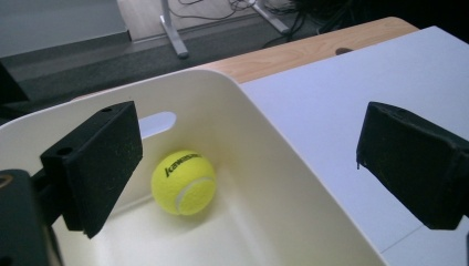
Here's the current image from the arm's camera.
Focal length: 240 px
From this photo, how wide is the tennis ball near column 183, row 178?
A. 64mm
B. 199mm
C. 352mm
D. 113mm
A
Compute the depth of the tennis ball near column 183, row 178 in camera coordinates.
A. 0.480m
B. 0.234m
B
